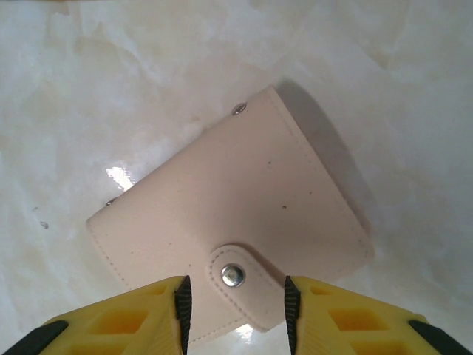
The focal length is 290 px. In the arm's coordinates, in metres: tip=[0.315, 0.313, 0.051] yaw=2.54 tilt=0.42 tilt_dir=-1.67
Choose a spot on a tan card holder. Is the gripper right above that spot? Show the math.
Tan card holder: at (247, 200)
Spot straight below the gripper: (250, 263)
Offset right in the image ≈ -0.001 m
Offset up in the image ≈ 0.026 m
Image right, in the arm's axes = (cos(yaw), sin(yaw)) = (cos(2.54), sin(2.54)) = (-0.824, 0.566)
Image up, in the arm's axes = (-sin(yaw), cos(yaw)) = (-0.566, -0.824)
Move = offset right · image right + offset up · image up = -0.001 · (-0.824, 0.566) + 0.026 · (-0.566, -0.824) = (-0.014, -0.022) m
Target = tip + move = (0.315, 0.313) + (-0.014, -0.022) = (0.301, 0.291) m
Distance to move = √((-0.014)² + (-0.022)²) = 0.026 m
Lined up (within 0.02 m)? 0.026 ≥ 0.02, so no
